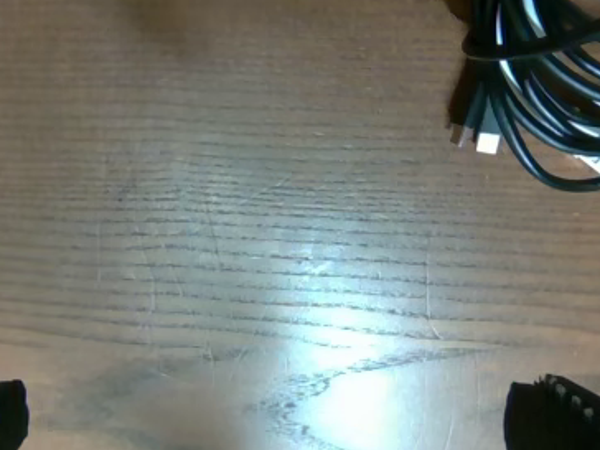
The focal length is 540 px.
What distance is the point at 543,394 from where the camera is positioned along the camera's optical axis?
0.10 m

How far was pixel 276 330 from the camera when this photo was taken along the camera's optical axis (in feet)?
0.76

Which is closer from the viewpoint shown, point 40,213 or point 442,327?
point 40,213

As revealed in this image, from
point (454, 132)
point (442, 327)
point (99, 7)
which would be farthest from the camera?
point (442, 327)

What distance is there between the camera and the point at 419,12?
0.19m

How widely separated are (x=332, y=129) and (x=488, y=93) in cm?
5.5

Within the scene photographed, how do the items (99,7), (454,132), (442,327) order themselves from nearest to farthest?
(99,7)
(454,132)
(442,327)

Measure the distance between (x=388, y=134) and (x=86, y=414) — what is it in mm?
185

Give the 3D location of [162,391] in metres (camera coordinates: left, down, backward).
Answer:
(0.063, 0.076, -0.241)

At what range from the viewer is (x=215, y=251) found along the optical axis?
8.54 inches

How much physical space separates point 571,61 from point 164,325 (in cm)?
18.4

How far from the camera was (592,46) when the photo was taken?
0.634ft

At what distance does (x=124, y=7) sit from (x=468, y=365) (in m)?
0.20

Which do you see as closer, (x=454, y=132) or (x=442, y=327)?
(x=454, y=132)

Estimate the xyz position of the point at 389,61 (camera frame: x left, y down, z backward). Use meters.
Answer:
(-0.032, -0.058, -0.193)

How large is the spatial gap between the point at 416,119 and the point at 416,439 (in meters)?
0.15

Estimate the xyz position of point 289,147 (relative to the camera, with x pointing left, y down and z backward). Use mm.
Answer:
(4, -29, -203)

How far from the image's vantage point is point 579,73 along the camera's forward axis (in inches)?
7.17

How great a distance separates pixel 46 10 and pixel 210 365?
6.14 inches

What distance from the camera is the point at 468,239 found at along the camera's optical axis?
0.22 m

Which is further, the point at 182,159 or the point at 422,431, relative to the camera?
the point at 422,431

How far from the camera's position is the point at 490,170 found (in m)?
0.21

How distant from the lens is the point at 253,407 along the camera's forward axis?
24.6cm
